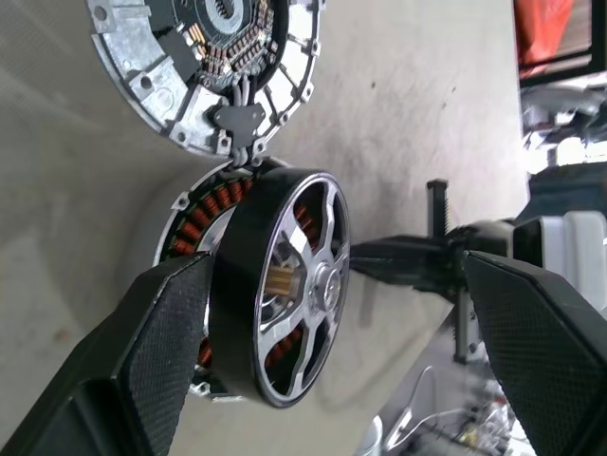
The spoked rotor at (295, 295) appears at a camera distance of 5.0 inches.
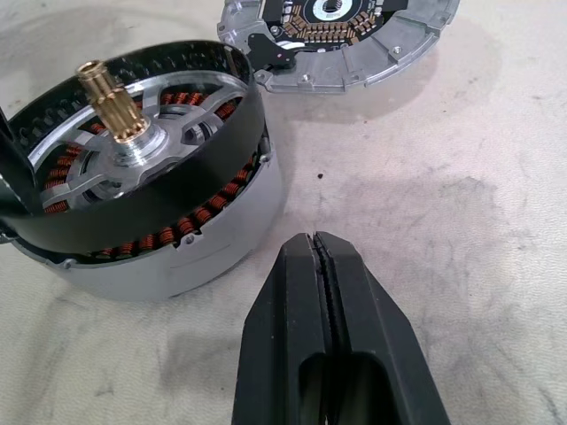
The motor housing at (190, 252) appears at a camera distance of 3.8 inches.
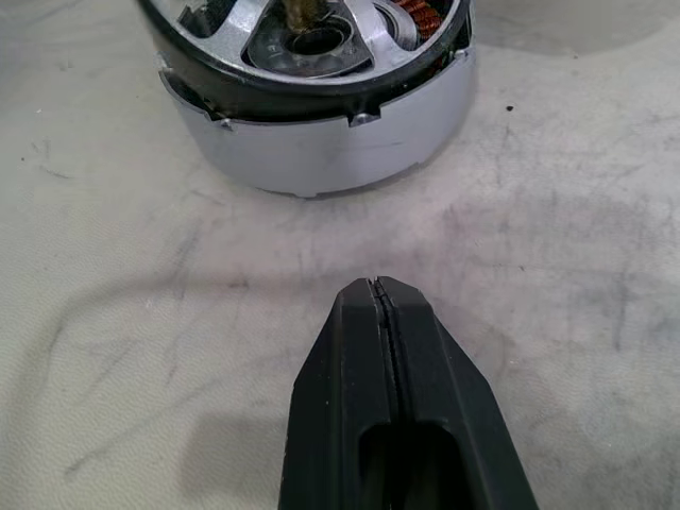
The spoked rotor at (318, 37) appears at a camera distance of 4.5 inches.
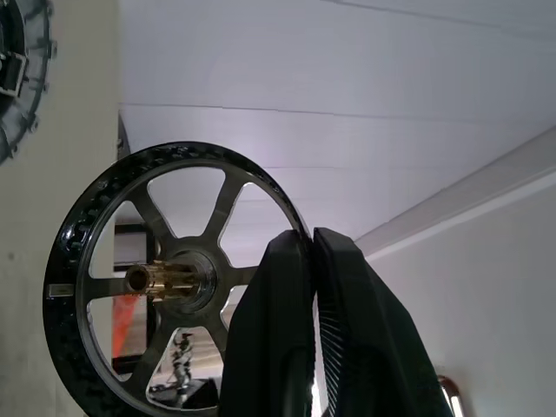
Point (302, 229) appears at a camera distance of 3.6 inches.
